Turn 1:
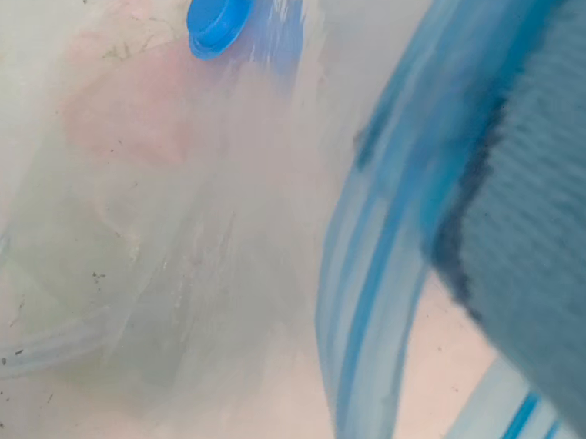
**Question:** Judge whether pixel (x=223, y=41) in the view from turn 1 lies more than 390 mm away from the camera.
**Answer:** No

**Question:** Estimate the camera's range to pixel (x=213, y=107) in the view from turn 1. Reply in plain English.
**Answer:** The range from the camera to pixel (x=213, y=107) in the view from turn 1 is 292 mm.

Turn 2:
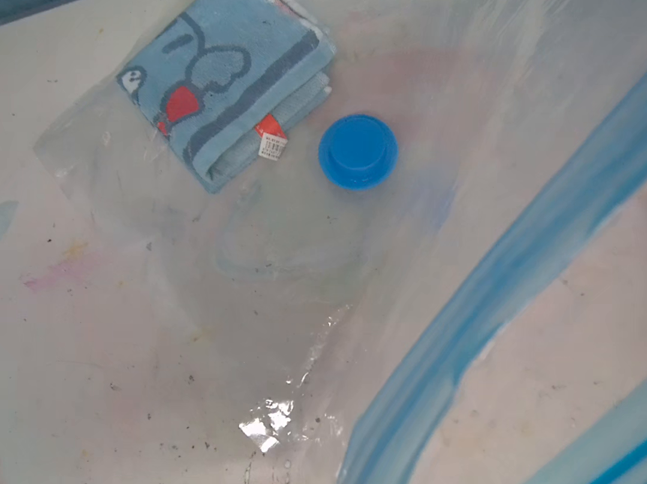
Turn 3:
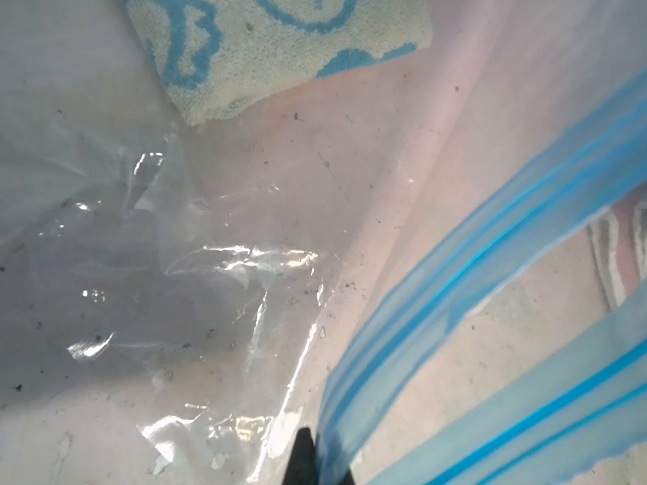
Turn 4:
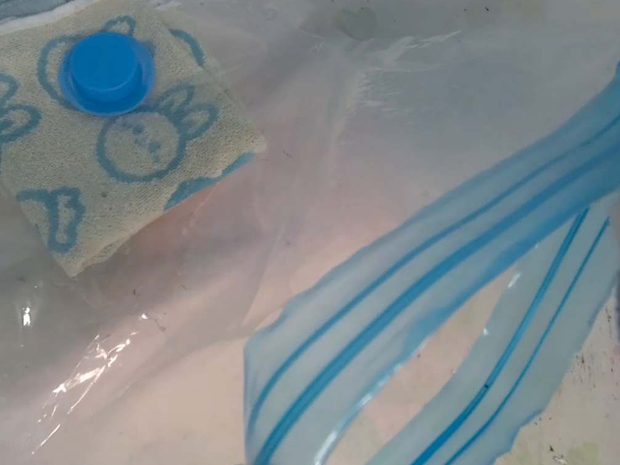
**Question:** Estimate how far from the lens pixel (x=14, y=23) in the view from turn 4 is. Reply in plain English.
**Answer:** From the lens, pixel (x=14, y=23) in the view from turn 4 is about 211 mm away.

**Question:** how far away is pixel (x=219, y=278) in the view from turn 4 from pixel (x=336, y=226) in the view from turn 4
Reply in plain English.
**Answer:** The actual distance between pixel (x=336, y=226) in the view from turn 4 and pixel (x=219, y=278) in the view from turn 4 is close to 88 mm.

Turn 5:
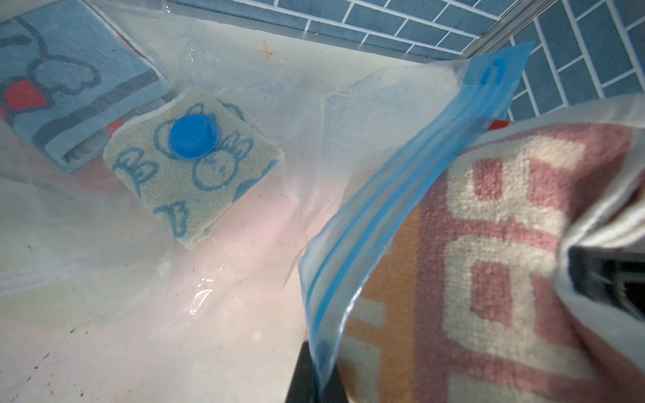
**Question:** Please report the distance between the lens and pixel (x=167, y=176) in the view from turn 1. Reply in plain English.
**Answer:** Pixel (x=167, y=176) in the view from turn 1 is at a depth of 291 mm.

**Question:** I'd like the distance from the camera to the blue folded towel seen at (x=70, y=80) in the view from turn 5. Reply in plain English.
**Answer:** The z-distance from the camera to the blue folded towel seen at (x=70, y=80) in the view from turn 5 is 232 mm.

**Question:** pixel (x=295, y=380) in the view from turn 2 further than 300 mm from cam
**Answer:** No

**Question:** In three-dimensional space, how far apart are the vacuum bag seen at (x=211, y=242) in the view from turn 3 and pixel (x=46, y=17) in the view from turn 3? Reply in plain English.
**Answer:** The actual distance between the vacuum bag seen at (x=211, y=242) in the view from turn 3 and pixel (x=46, y=17) in the view from turn 3 is close to 103 mm.

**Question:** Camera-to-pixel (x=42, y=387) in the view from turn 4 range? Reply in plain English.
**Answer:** The distance from the camera to pixel (x=42, y=387) in the view from turn 4 is 202 mm.

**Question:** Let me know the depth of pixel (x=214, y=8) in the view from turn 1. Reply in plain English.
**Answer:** Looking through the camera, pixel (x=214, y=8) in the view from turn 1 is about 290 mm away.

